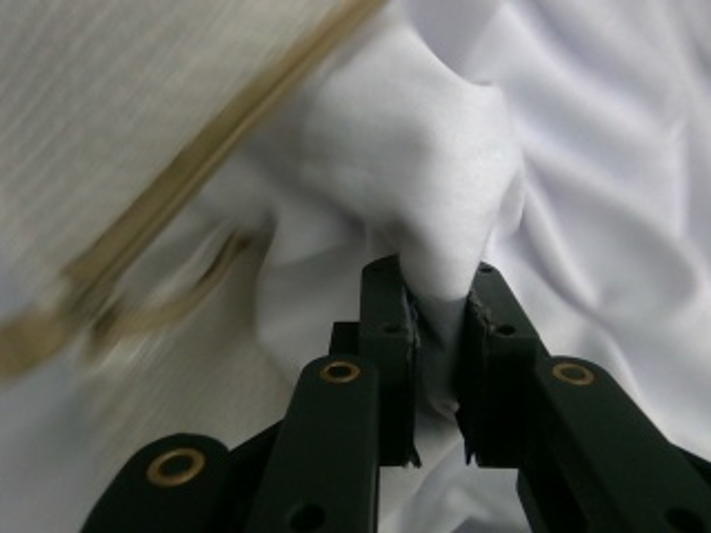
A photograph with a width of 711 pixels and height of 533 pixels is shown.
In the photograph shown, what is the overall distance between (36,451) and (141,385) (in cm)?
3.2

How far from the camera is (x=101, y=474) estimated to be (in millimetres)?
122

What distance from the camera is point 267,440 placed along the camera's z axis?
6.5 cm

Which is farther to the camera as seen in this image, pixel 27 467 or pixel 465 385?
pixel 27 467

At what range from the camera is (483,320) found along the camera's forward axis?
0.080m

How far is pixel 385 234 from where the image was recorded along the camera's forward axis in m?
0.097

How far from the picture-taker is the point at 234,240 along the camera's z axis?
0.412ft

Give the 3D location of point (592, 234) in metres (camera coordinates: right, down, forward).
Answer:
(0.085, -0.012, 0.168)

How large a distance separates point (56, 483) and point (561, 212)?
16.8 centimetres

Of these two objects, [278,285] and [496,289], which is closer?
[496,289]

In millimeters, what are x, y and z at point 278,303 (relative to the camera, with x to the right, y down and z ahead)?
(-18, 9, 118)

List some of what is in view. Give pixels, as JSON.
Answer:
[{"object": "white garment", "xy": [603, 178]}]

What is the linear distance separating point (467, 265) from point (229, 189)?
2.30 inches

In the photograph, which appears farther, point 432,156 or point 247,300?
point 247,300

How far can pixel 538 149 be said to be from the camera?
0.541 feet

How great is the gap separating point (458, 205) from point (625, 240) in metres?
0.108

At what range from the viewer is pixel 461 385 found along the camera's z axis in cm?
8.9

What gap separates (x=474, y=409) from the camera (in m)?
0.080
